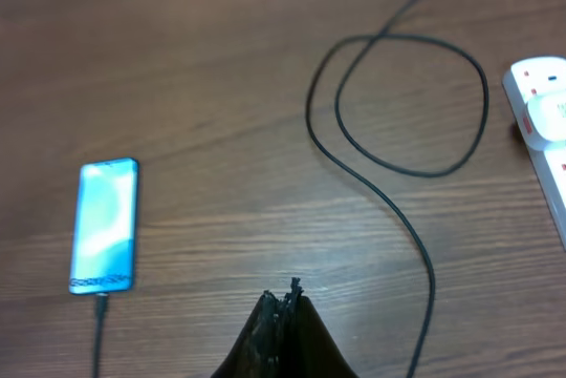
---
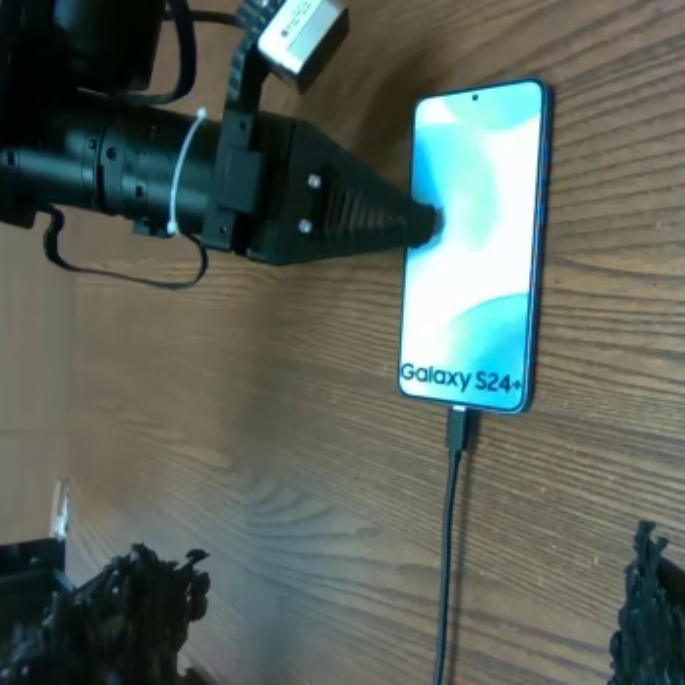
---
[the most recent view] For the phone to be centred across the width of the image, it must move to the left.
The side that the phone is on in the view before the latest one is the left.
